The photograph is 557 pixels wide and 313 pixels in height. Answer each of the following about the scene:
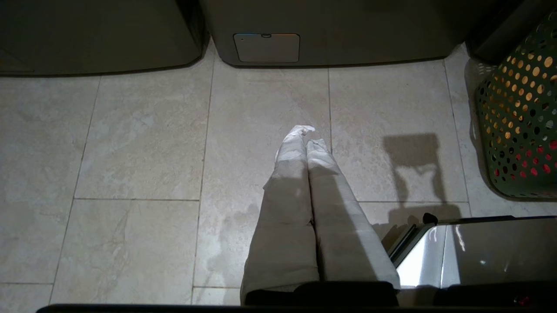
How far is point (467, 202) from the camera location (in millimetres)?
701

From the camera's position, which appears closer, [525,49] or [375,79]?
[525,49]

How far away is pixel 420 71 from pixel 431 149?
0.778 ft

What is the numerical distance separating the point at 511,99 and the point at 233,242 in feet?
2.358

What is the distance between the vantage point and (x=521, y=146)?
59.6 centimetres

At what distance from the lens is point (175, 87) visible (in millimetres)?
827

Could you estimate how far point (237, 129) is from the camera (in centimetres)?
78.4

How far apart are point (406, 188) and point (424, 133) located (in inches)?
6.36

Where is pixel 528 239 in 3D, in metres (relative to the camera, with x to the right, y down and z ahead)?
(0.393, 0.125, 0.440)

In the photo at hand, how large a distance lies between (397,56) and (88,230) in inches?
37.01

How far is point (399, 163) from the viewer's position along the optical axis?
29.13 inches

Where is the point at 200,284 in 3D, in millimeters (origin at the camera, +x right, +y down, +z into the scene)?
(-184, 300, 678)

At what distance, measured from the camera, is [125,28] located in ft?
2.195

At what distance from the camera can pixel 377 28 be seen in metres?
0.671

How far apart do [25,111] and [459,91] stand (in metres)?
1.247

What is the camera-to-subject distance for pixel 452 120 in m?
0.766

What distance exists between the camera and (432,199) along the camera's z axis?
71.0 cm

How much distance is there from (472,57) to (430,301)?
0.728m

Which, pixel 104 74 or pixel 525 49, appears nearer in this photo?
pixel 525 49

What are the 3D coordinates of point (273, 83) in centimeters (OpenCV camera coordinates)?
(-1.1, -22.0, 82.1)
